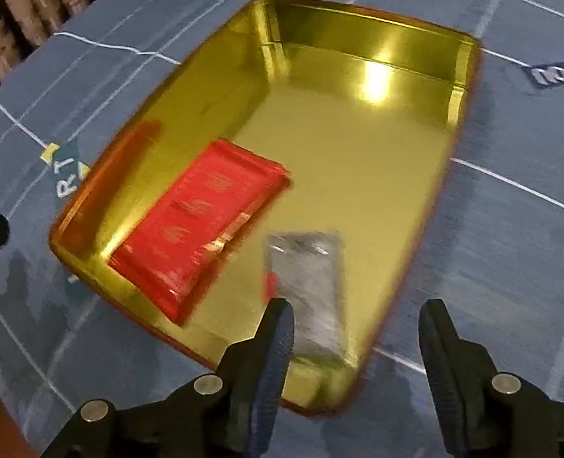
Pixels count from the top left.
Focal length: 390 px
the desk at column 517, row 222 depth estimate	19.5 cm.
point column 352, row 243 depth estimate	20.9 cm.
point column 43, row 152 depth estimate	29.8 cm.
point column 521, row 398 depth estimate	6.4 cm.
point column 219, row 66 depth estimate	26.6 cm.
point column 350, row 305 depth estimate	19.3 cm.
